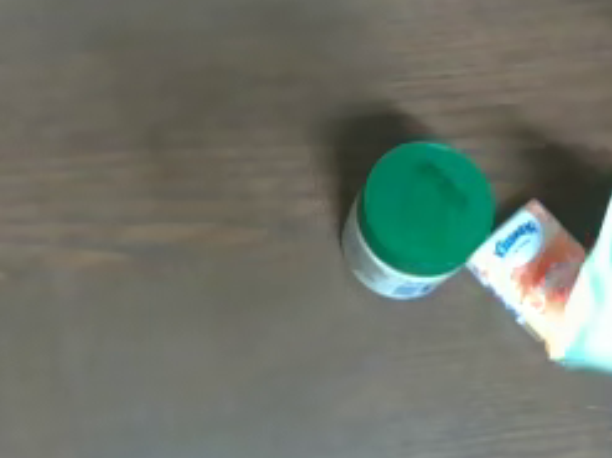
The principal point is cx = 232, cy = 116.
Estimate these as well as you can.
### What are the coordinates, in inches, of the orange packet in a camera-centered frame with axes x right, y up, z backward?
(6.5, -3.2, -17.7)

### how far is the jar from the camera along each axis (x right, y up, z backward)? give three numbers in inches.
(3.6, -2.2, -16.0)

